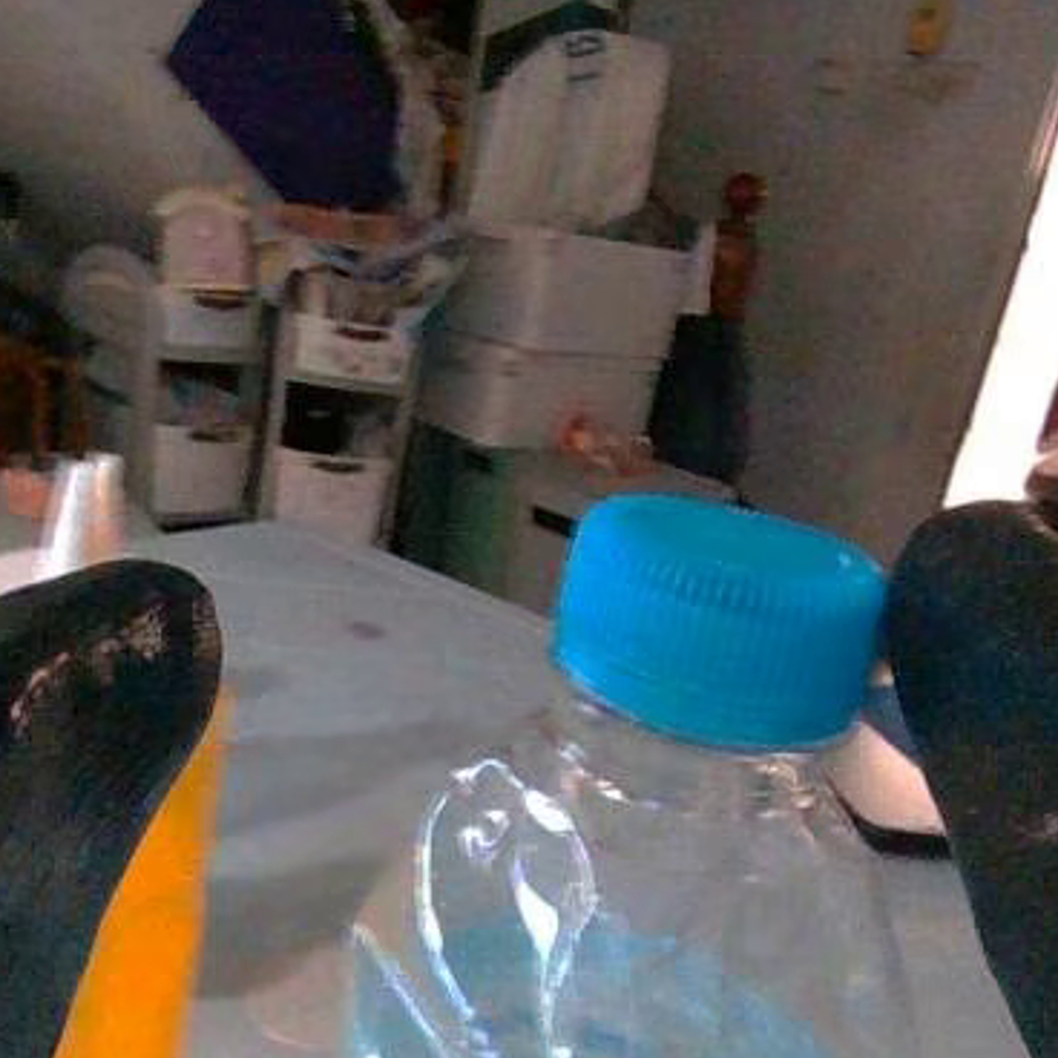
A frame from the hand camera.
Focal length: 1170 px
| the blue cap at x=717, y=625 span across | 0.03 m |
